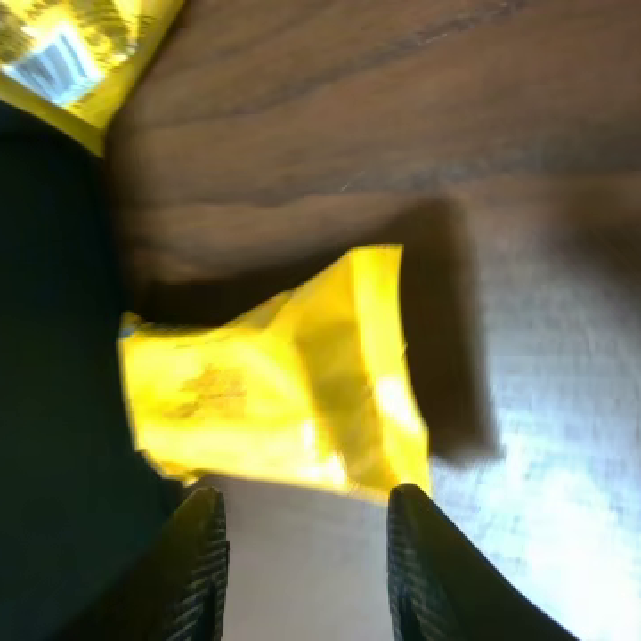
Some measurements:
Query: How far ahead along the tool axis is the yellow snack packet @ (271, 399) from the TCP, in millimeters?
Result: About 47 mm, forward only.
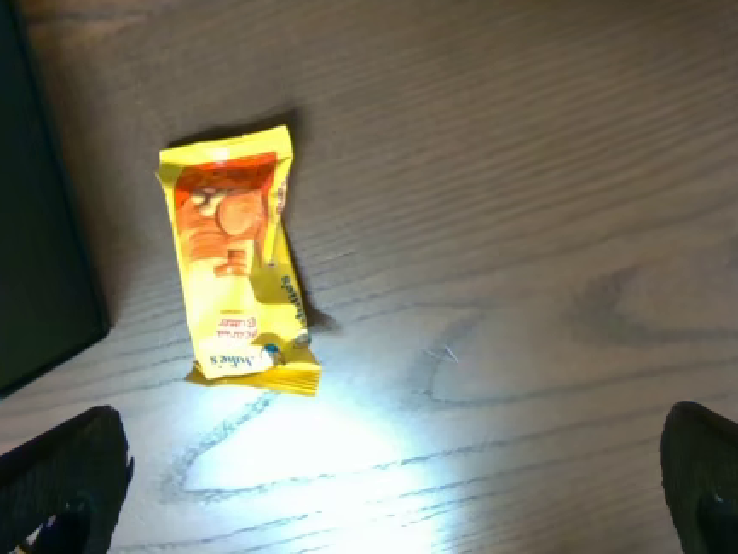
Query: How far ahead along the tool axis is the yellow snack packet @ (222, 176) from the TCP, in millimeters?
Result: About 163 mm, forward only.
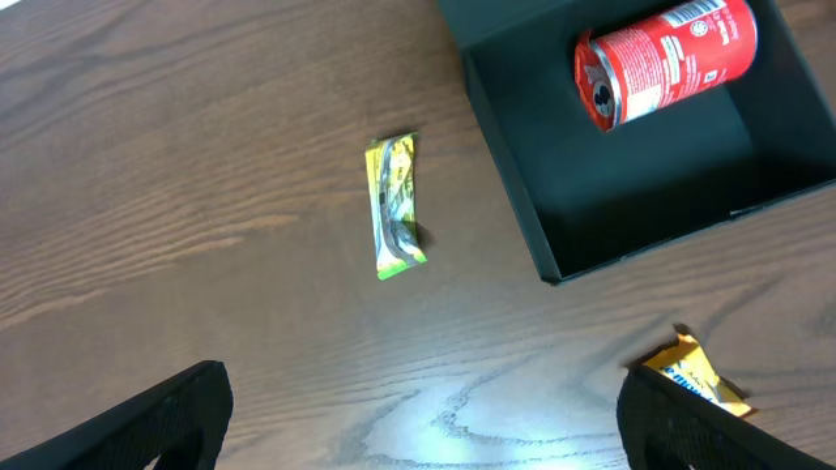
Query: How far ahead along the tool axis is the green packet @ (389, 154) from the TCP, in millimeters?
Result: About 279 mm, forward only.
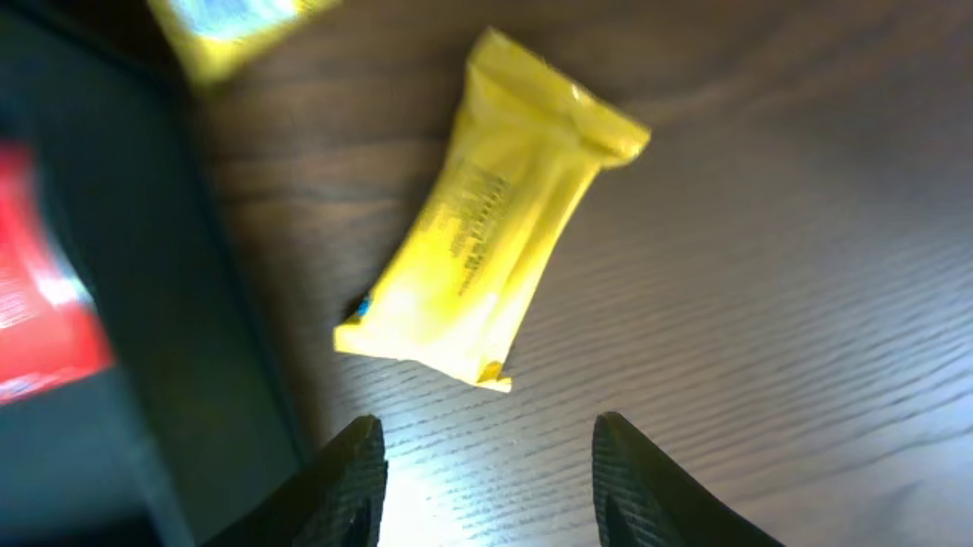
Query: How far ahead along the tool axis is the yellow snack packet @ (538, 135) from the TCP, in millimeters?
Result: About 97 mm, forward only.
